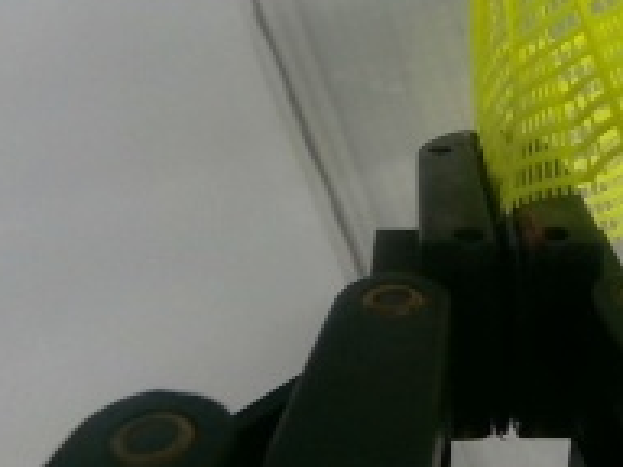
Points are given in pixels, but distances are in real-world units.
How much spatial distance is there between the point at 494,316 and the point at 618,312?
0.67 inches

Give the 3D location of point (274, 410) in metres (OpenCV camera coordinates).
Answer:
(-0.003, 0.018, 0.074)

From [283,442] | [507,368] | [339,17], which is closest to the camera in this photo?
[283,442]

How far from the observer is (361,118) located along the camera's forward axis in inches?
6.70

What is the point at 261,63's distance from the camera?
17.0cm

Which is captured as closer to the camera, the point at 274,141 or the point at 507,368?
the point at 507,368

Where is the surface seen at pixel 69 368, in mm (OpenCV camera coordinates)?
(-57, 33, 185)

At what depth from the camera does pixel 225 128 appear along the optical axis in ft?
0.567

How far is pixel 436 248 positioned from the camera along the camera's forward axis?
3.40 inches

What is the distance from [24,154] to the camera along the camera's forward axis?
177 millimetres

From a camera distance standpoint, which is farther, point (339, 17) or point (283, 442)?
point (339, 17)

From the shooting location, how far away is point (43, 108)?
0.575 ft

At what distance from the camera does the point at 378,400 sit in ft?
0.211

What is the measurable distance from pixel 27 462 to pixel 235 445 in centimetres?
14.6

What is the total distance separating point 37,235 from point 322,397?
0.434 ft

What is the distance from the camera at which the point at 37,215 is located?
0.588ft

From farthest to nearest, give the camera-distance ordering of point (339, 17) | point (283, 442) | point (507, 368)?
point (339, 17) → point (507, 368) → point (283, 442)

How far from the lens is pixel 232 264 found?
0.178 metres

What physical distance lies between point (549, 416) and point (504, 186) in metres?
0.034

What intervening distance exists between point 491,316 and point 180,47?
0.113 metres

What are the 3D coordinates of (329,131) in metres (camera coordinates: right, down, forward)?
(0.005, -0.024, 0.171)

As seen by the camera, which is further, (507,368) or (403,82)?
(403,82)
